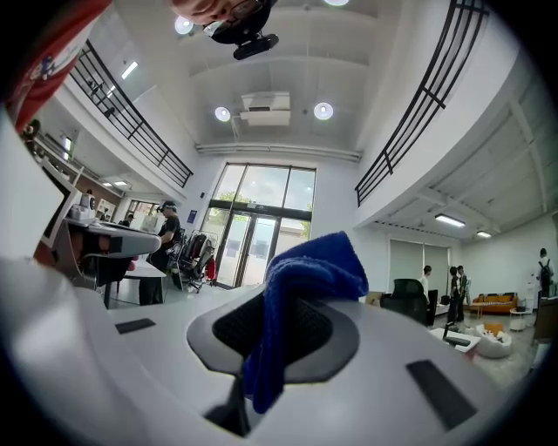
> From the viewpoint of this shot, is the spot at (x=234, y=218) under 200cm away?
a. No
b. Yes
a.
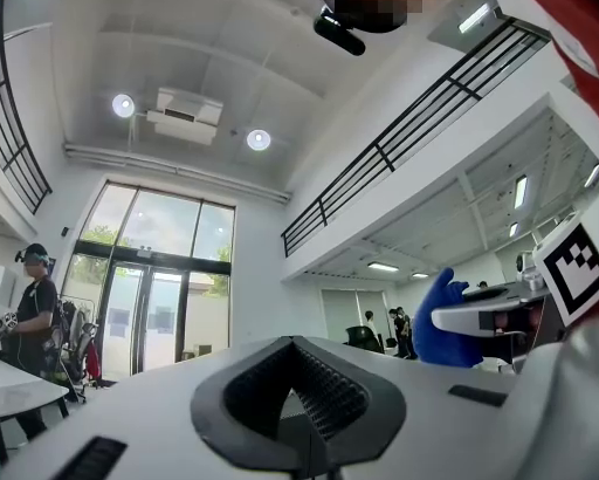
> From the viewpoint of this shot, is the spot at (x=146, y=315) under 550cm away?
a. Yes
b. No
a.
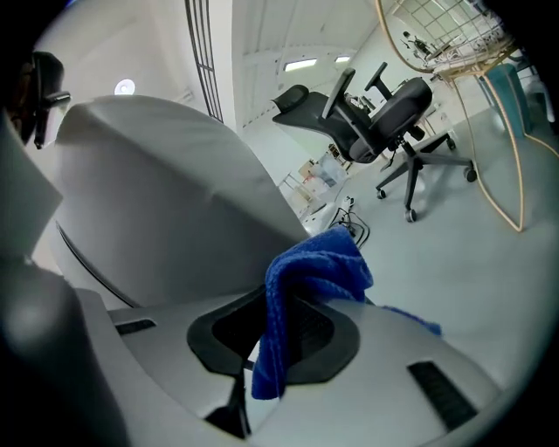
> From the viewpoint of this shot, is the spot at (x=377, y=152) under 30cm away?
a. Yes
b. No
b.
